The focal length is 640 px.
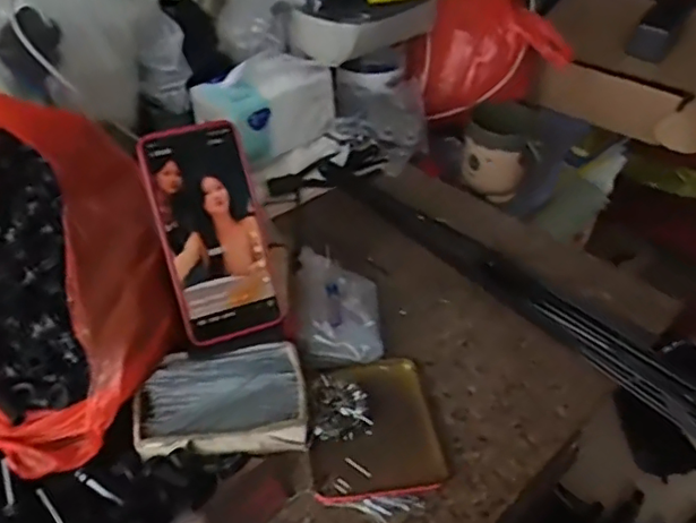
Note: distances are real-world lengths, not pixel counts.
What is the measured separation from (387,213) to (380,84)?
23.2 cm

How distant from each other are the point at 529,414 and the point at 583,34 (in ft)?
2.490

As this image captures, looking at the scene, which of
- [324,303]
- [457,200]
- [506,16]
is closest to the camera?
[324,303]

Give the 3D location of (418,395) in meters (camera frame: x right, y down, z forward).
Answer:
(0.059, 0.113, 0.534)

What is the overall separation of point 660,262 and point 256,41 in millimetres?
1239

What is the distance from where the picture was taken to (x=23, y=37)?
570 mm

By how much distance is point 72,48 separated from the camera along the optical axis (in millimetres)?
632

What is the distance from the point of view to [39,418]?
421mm

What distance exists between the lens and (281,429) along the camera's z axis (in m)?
0.474

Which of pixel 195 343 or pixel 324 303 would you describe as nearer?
pixel 195 343

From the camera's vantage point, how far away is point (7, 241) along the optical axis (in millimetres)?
478

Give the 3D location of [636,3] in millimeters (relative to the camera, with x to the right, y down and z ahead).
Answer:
(535, -477, 1216)

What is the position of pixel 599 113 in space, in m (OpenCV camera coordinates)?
(0.380, -0.223, 0.985)

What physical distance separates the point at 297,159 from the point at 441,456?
0.413 metres

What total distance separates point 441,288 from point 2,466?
405 mm

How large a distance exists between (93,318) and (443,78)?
627mm

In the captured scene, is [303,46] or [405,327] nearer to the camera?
[405,327]

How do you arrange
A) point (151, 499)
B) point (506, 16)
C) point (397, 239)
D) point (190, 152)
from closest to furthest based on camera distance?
point (151, 499) < point (190, 152) < point (397, 239) < point (506, 16)

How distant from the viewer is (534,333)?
587mm

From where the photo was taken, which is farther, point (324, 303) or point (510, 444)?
point (324, 303)

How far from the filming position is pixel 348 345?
53.7 cm

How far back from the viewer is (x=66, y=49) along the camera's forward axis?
2.054ft

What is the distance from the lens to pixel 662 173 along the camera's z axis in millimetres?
1584
